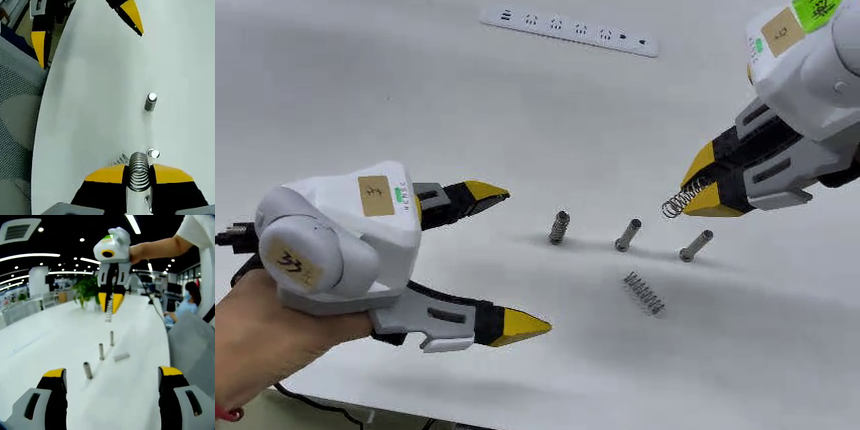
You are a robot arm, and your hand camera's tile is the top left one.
Operator: Assess if the held spring seen at x=138, y=173 is at a larger distance from the camera than point x=12, y=59.
Robot: No
Operator: Estimate the camera's range to point x=159, y=77. Answer in cm. A rough figure will do. Number only.
Robot: 30
Operator: Give me the range from the camera to point x=45, y=39. Answer in cm. A rough figure will do. Number only.
Robot: 19
Operator: Give me the depth of point x=119, y=143. Answer in cm. A rough figure will do. Number only.
Robot: 28
